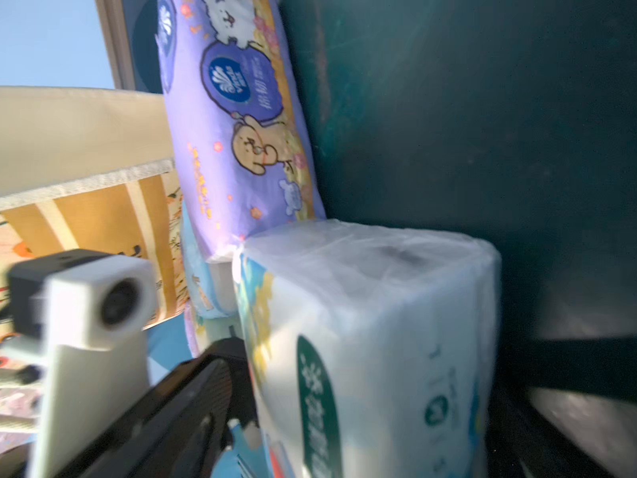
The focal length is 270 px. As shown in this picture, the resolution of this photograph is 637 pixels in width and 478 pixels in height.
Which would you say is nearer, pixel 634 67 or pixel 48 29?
pixel 634 67

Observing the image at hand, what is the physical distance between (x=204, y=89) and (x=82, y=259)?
93mm

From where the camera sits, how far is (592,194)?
56mm

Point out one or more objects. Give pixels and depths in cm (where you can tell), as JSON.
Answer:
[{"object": "light blue pack", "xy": [201, 286]}, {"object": "round dark-blue badge", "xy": [233, 80], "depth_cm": 12.6}, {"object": "purple pack", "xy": [243, 124], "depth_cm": 12.5}]

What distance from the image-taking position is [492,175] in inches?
2.90

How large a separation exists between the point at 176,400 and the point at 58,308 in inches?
3.00

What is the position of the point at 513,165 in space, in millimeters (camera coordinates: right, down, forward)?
(53, -19, 69)

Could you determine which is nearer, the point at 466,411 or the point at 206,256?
the point at 466,411

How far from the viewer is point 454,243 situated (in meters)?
0.077

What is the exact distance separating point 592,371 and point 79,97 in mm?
351

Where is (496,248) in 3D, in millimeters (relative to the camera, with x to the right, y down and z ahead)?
(54, 3, 77)

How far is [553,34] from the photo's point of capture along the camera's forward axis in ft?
0.187

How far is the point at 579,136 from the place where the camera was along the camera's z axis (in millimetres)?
56

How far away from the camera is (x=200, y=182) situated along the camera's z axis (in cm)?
13.0

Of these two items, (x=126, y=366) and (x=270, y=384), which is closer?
(x=270, y=384)

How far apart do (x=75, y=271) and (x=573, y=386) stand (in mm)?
180

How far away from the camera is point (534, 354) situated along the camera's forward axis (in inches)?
2.87

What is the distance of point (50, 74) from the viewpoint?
0.493 meters
